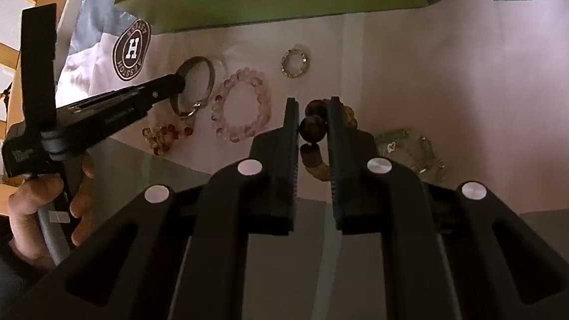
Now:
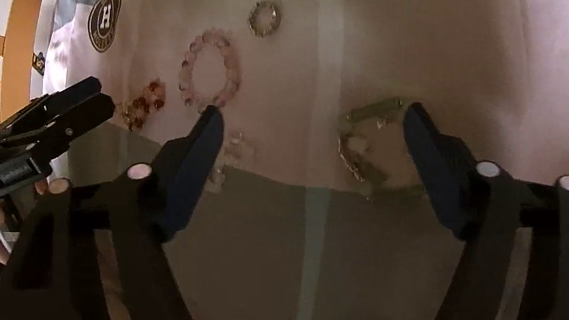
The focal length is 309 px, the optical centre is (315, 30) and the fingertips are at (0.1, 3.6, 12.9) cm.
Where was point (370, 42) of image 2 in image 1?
[384, 86]
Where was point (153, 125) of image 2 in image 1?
[181, 150]
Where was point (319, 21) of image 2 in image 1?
[342, 68]
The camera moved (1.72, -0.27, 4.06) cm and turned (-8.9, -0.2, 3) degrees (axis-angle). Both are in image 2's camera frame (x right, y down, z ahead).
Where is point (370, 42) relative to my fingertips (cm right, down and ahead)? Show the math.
Match in image 1: (384, 86)
Lens distortion: small
Corrected for the turn = (384, 86) rotated by (8.9, 0.2, -3) degrees = (386, 34)
Disparity in x = 386 − 370 = 16 px
Pixels from centre = 386 − 315 = 71 px
Depth = (focal length × move right − pixels from centre × move ahead) ÷ disparity = (309 × 1.72 − 71 × 4.06) ÷ 16 = (531.48 − 288.26) ÷ 16 = 243.22 ÷ 16 = 15.2 cm
Right of the camera = (x − centre x) × depth ÷ focal length = (370 − 315) × 15.2 ÷ 309 = 2.7 cm
Down from the camera = (y − centre y) × depth ÷ focal length = (42 − 30) × 15.2 ÷ 309 = 0.6 cm
From the fingertips = (right, down, depth) − fingertips = (2.7, 0.6, 15.2) − (0.1, 3.6, 12.9) = (2.6, -3.0, 2.3) cm
Between the fingers? no
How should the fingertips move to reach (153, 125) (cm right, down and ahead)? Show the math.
Match in image 1: (181, 150)
Lens distortion: too large to triangulate
Estimated depth ≈ 22.2 cm
Right of the camera ≈ -13.4 cm
Down from the camera ≈ 7.9 cm
From the fingertips = (right, down, depth) − fingertips = (-13.4, 7.9, 22.2) − (0.1, 3.6, 12.9) = (-13.5, 4.3, 9.3) cm
Between the fingers? no
